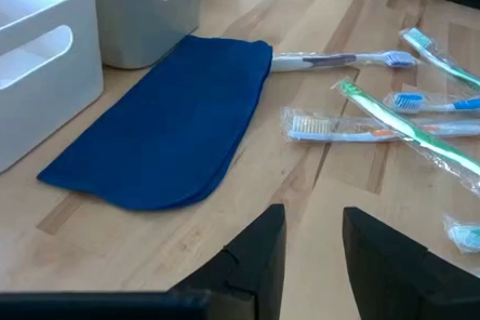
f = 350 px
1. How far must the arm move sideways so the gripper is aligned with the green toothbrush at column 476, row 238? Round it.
4 inches right.
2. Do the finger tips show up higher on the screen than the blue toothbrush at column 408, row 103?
No.
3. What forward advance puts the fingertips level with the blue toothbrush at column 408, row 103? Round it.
8 inches.
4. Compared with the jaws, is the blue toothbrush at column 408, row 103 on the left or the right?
Right.
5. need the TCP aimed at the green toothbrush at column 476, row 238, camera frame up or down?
Down.
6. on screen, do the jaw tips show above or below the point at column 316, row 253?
Above.
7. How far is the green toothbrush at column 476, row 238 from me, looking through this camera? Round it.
8 inches.
